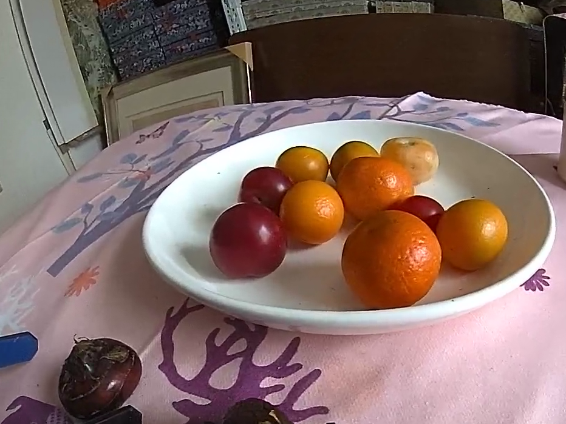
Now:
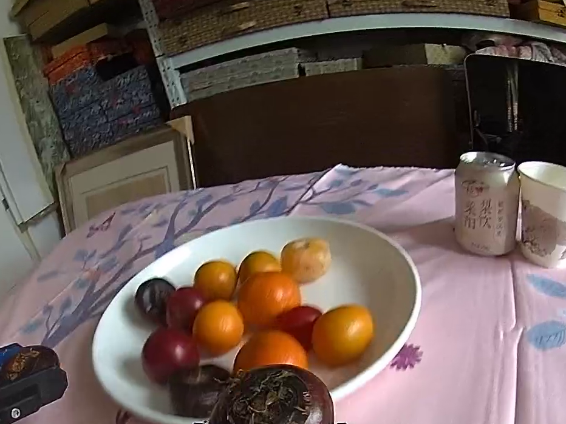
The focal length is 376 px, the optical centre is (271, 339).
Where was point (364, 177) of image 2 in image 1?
[449, 105]
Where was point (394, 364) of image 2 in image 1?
[524, 283]
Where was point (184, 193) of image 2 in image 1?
[248, 105]
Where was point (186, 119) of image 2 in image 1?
[246, 45]
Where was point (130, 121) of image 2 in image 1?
[185, 46]
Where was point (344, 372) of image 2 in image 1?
[474, 279]
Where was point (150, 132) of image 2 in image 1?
[207, 56]
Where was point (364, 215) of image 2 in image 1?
[457, 136]
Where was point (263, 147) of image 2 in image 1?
[327, 80]
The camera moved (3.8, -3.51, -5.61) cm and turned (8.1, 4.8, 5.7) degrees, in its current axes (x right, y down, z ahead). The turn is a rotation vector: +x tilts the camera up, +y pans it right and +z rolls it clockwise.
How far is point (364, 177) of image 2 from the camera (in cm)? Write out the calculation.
In image 1: (449, 105)
Lens distortion: too large to triangulate
Depth by eye ≈ 49.7 cm
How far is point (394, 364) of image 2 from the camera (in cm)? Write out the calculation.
In image 1: (524, 283)
Lens distortion: too large to triangulate
Depth by eye ≈ 24.2 cm
